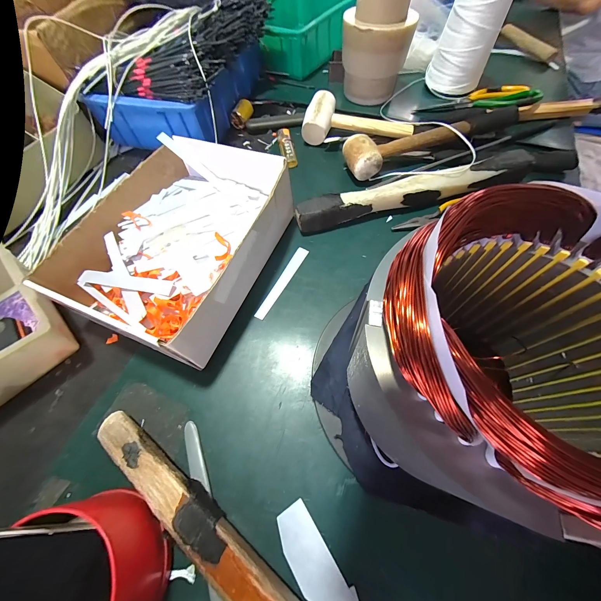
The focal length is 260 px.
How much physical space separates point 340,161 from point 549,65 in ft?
1.66

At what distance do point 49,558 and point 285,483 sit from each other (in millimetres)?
162

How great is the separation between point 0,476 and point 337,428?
319mm

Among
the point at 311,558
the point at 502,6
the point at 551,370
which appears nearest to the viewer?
the point at 551,370

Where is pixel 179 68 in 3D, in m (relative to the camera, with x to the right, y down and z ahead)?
(-0.165, -0.317, 0.357)

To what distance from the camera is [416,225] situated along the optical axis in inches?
13.36

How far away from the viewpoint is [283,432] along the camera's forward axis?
0.24 meters

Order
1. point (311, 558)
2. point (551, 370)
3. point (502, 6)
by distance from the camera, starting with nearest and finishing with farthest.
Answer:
point (551, 370) < point (311, 558) < point (502, 6)

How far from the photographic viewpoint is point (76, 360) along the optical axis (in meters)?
0.29

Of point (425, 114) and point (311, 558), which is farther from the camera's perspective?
point (425, 114)

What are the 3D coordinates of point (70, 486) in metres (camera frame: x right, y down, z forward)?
(-0.204, 0.165, 0.231)

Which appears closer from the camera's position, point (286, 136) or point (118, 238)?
point (118, 238)

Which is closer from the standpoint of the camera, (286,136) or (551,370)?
(551,370)

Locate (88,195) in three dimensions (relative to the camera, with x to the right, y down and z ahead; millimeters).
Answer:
(-335, -166, 412)

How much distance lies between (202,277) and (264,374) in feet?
0.39

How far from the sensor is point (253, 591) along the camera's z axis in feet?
0.58

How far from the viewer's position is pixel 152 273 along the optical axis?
0.27 m

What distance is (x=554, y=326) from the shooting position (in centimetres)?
16.7

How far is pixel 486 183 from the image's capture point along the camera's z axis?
13.74 inches

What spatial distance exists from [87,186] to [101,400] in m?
0.36

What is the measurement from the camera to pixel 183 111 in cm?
37.0

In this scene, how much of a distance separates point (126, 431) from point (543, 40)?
95.6cm

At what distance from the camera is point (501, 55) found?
559mm
